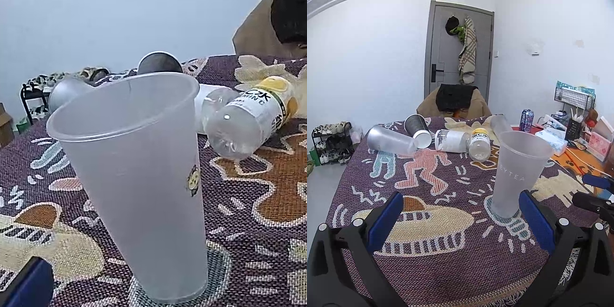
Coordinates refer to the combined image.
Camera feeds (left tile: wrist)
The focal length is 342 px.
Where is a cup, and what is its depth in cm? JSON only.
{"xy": [140, 189], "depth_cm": 17.1}
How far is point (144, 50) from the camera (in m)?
1.97
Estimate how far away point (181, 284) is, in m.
0.23
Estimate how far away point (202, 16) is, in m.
1.77
